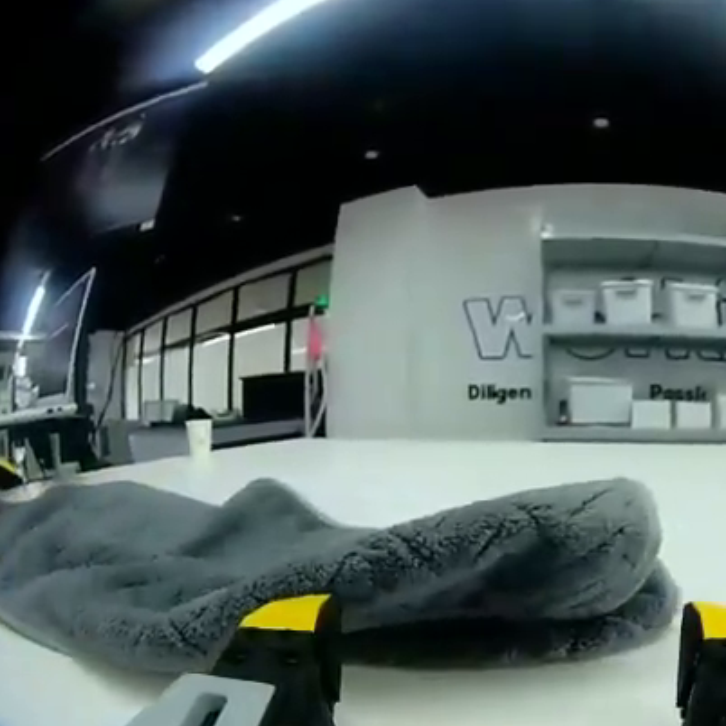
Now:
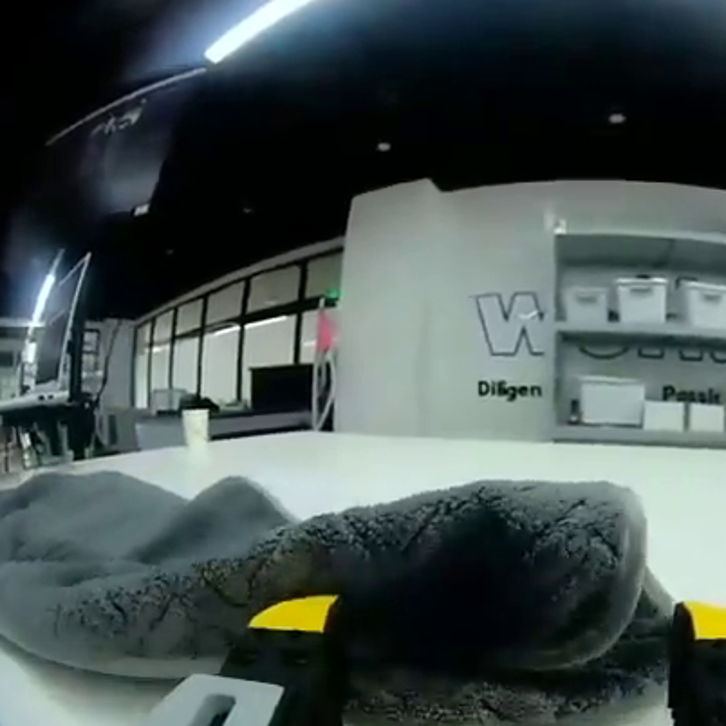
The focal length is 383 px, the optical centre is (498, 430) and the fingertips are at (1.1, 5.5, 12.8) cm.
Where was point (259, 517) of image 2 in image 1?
[292, 515]
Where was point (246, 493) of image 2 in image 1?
[276, 495]
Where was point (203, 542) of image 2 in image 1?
[240, 540]
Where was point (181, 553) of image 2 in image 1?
[221, 550]
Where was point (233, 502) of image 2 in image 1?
[264, 504]
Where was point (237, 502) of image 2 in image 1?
[267, 504]
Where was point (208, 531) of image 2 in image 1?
[239, 532]
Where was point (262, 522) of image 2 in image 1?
[296, 520]
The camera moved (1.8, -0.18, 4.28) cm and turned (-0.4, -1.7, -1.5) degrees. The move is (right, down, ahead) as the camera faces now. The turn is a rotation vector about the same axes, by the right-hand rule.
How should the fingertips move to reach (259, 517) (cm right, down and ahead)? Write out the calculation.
In image 1: (292, 515)
Lens distortion: too large to triangulate
Estimated depth ≈ 24.1 cm
Right of the camera ≈ -18.0 cm
Down from the camera ≈ 6.5 cm
From the fingertips = (right, down, depth) - fingertips = (-18.0, 6.5, 24.1) - (1.1, 5.5, 12.8) = (-19.1, 1.0, 11.3) cm
Between the fingers? no
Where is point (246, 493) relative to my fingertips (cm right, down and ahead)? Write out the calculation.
In image 1: (276, 495)
Lens distortion: too large to triangulate
Estimated depth ≈ 24.6 cm
Right of the camera ≈ -19.5 cm
Down from the camera ≈ 4.9 cm
From the fingertips = (right, down, depth) - fingertips = (-19.5, 4.9, 24.6) - (1.1, 5.5, 12.8) = (-20.6, -0.6, 11.8) cm
Between the fingers? no
